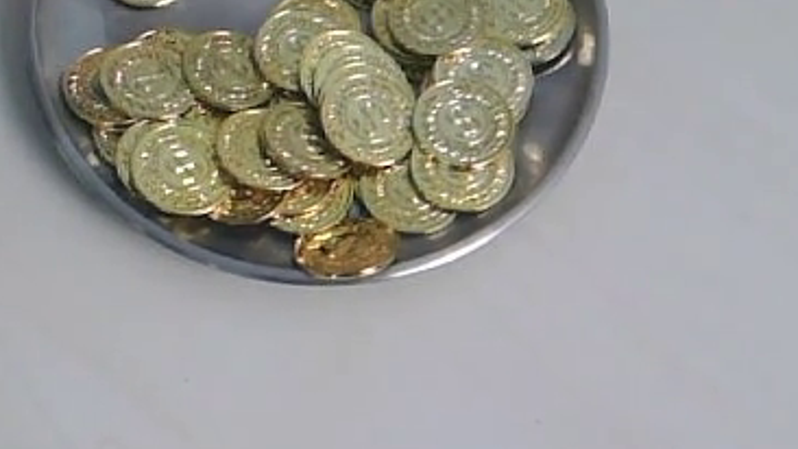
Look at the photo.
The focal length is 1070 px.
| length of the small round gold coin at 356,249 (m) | 0.033 |
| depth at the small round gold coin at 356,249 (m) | 0.357 |
